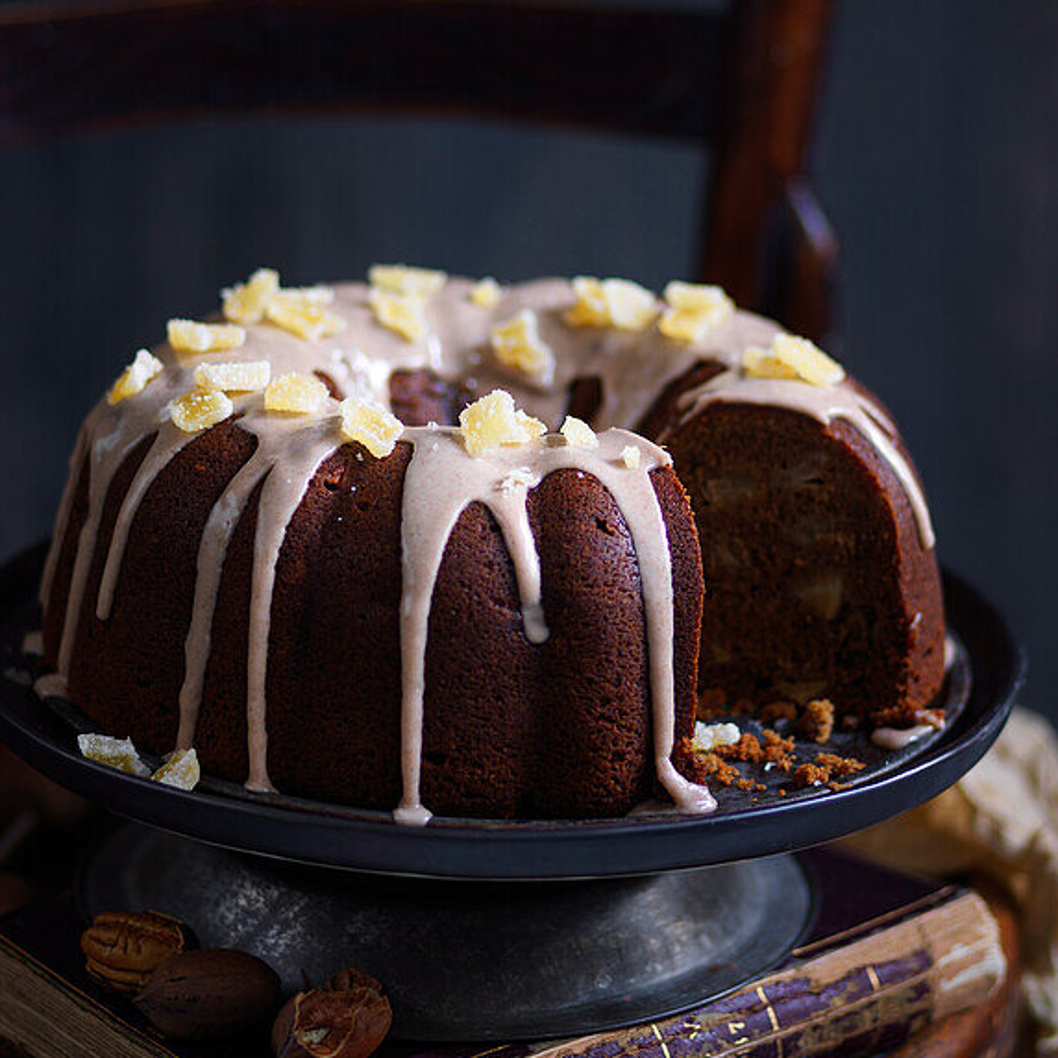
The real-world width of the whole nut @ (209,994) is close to 2.2 centimeters.
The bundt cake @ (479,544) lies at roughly 78.8 centimeters from the camera.
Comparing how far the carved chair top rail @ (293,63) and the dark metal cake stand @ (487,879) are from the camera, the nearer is the dark metal cake stand.
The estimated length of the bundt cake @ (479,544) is 23.9 centimeters.
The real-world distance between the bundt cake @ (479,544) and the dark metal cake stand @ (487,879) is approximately 8.9 centimeters.
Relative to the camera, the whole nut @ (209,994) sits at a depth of 77.9 centimeters.
